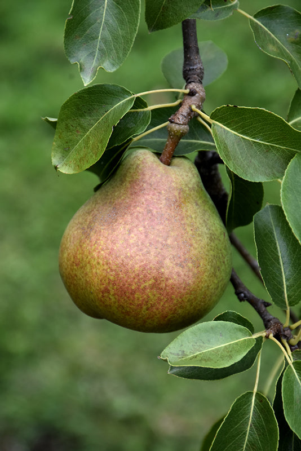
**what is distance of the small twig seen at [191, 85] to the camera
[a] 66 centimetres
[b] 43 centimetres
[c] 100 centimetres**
[b]

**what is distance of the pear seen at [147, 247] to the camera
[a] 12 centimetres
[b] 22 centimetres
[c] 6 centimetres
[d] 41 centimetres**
[d]

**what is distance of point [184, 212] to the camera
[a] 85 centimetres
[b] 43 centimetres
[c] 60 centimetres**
[b]

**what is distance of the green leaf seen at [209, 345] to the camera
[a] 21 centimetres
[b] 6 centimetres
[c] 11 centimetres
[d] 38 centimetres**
[d]

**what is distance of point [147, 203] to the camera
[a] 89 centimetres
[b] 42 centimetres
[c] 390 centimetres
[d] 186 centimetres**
[b]

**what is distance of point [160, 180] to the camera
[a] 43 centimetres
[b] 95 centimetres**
[a]

